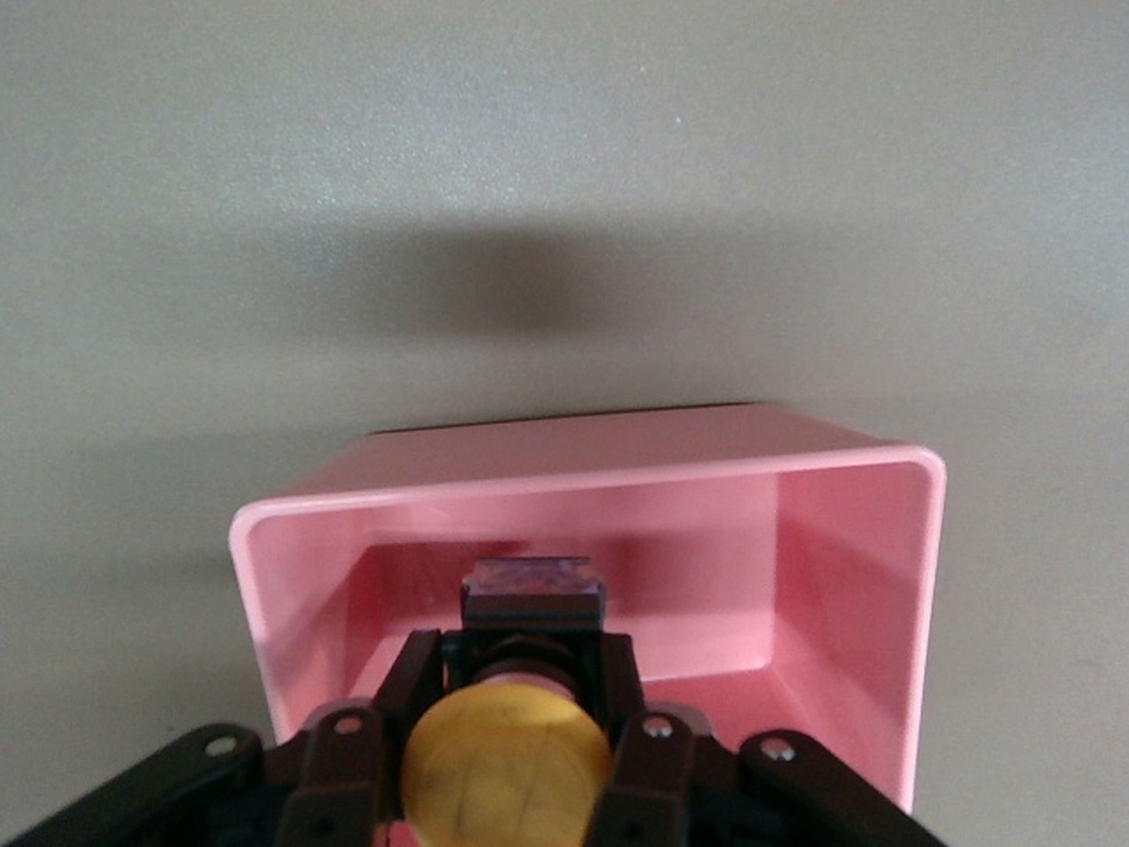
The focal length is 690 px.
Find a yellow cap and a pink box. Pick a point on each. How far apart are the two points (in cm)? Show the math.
Yellow cap: pixel (507, 763), depth ≈ 11.0 cm
Pink box: pixel (759, 537), depth ≈ 22.2 cm
Gap in the image plane ≈ 7.4 cm
Depth gap = 22.2 - 11.0 = 11.2 cm
Distance = sqrt(gap in the image plane^2 + depth gap^2) = sqrt(7.4^2 + 11.2^2) = 13.4 cm
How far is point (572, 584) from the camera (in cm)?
15.2
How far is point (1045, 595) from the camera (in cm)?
24.0
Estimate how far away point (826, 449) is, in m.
0.15
